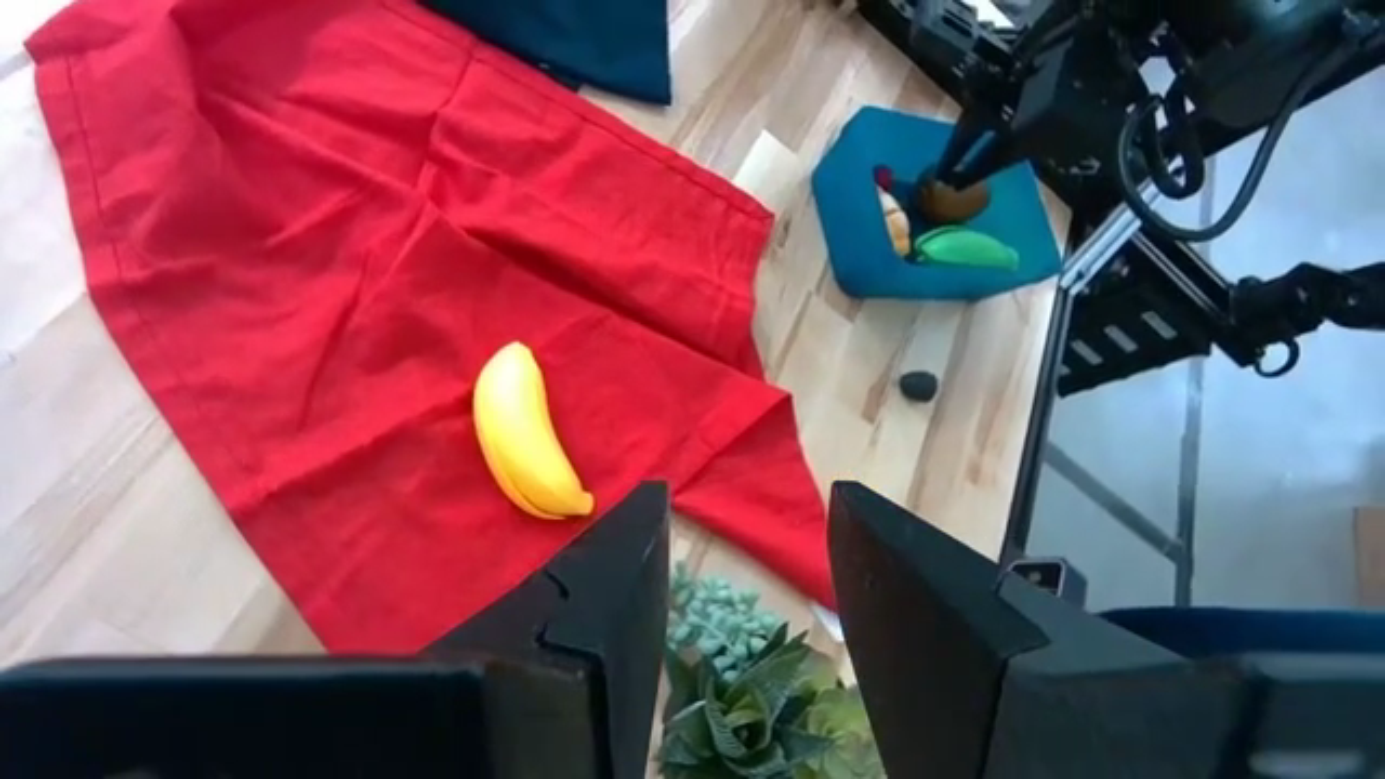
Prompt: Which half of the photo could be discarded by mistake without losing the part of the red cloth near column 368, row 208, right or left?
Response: Right

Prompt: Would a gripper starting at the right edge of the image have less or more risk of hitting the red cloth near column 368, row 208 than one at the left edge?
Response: Less

